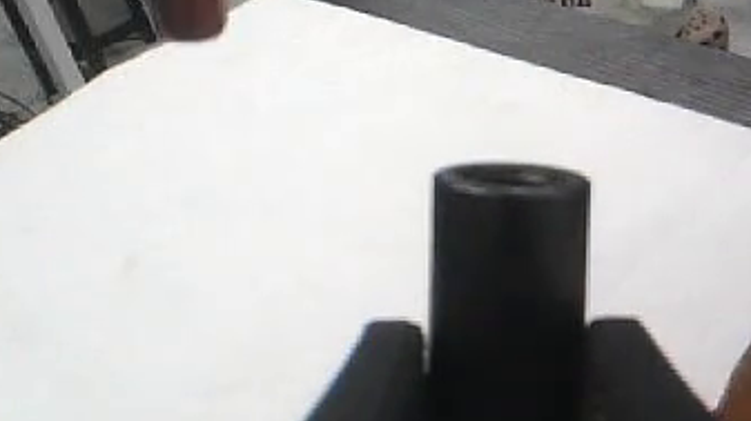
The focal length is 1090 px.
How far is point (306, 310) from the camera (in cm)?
48.7
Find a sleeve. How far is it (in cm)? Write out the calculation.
Location: (509, 261)
Edges: (427, 329), (583, 334)
Size in the image = √((583 − 427)² + (334 − 329)²) = 156 px
Physical size ≈ 1.7 cm
Depth = focal length × physical size ÷ size in the image = 1090 × 1.7 ÷ 156 = 11.9 cm
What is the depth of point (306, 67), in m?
0.68
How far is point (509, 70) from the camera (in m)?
0.63
